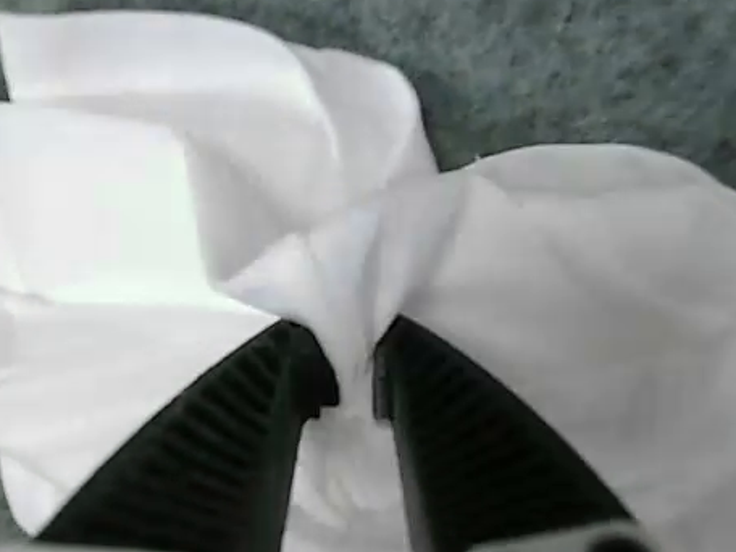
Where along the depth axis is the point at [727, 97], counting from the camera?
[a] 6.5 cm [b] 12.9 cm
b
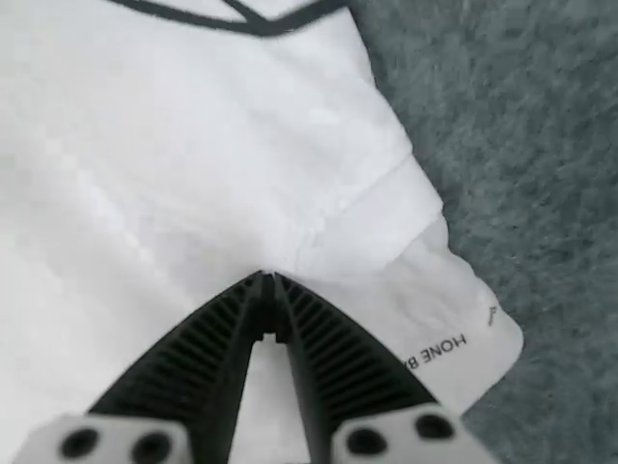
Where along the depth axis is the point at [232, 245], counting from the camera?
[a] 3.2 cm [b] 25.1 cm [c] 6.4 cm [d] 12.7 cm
d
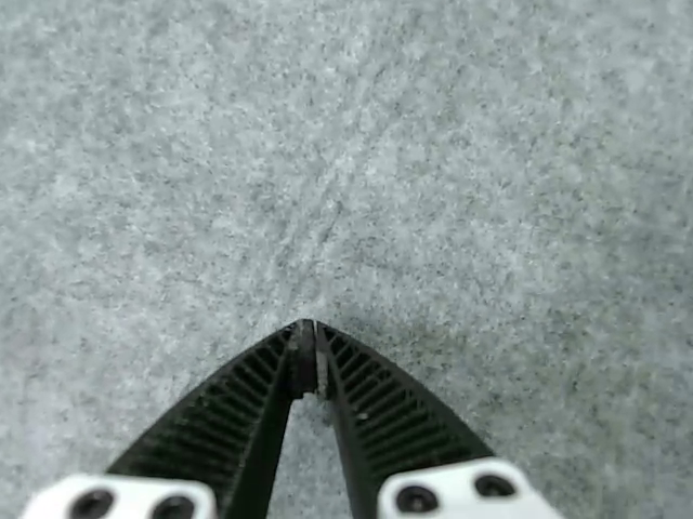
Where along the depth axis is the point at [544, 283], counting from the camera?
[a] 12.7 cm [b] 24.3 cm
a
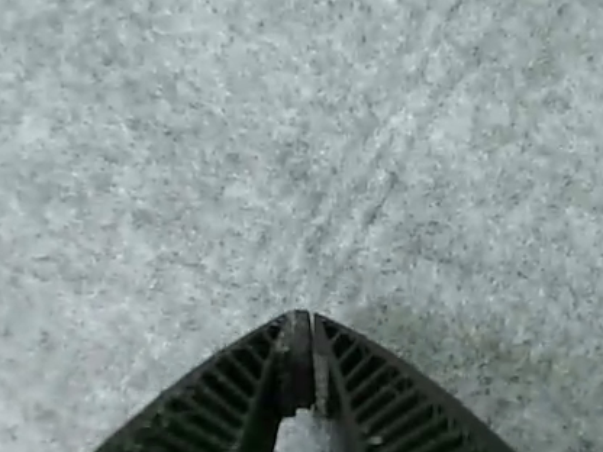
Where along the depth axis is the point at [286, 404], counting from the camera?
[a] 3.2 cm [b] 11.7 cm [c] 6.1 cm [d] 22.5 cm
b
